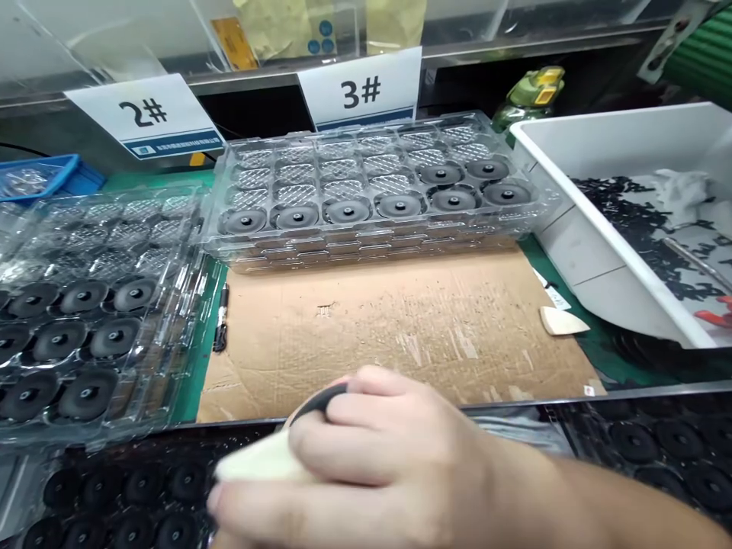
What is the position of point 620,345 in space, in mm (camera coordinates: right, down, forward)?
(319, 119, 316)

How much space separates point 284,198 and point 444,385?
42.3 centimetres

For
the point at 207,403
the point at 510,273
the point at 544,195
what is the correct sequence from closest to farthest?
the point at 207,403
the point at 544,195
the point at 510,273

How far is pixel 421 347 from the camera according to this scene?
32.9 centimetres

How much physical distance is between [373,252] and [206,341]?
0.31 m

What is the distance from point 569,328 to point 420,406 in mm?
324

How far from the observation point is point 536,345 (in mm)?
329

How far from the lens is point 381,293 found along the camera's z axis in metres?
0.37

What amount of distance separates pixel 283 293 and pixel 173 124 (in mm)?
501

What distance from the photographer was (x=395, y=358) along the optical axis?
0.32 m

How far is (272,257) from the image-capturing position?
0.36 m

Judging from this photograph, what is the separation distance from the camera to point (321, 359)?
12.71 inches

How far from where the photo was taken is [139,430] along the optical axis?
0.768ft

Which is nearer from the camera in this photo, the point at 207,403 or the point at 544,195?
the point at 207,403

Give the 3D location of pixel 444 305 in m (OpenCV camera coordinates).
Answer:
(0.115, 0.061, 0.357)

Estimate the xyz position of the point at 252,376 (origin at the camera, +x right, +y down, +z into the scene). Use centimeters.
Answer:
(-15.4, 18.4, 31.2)

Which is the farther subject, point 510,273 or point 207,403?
point 510,273

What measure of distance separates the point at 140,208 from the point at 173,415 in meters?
0.45

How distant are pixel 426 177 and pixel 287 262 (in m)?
0.28

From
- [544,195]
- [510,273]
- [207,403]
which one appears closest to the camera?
[207,403]

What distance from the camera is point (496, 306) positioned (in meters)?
0.36

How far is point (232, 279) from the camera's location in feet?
1.29
